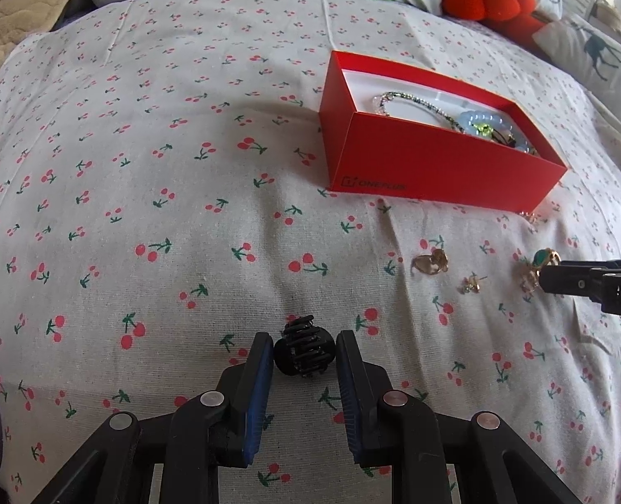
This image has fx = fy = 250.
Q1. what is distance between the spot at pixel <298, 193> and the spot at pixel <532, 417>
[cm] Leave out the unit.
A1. 18.4

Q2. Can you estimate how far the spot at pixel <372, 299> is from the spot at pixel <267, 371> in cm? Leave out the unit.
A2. 6.8

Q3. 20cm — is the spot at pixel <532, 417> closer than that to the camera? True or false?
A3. true

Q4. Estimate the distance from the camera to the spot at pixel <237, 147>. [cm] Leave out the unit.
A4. 18.3

